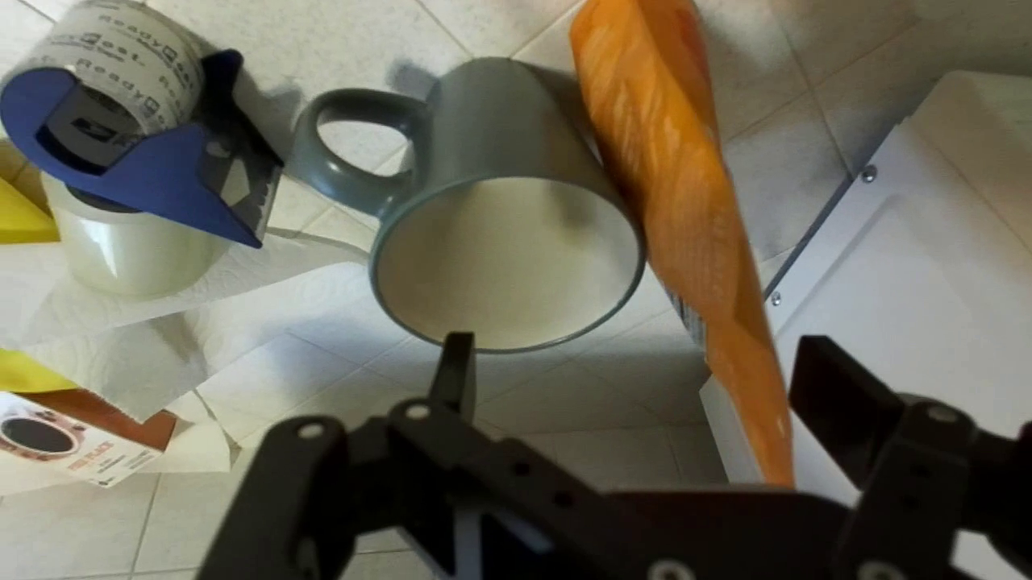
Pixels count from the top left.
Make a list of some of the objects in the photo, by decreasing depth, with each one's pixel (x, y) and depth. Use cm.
- coffee pod box: [76, 433], 40.0 cm
- white paper towel: [141, 356], 31.9 cm
- gray mug: [502, 225], 27.8 cm
- clear tape roll: [138, 254], 24.9 cm
- blue tape dispenser: [114, 105], 21.1 cm
- clear tape roll: [140, 73], 20.4 cm
- orange snack bag: [642, 70], 18.1 cm

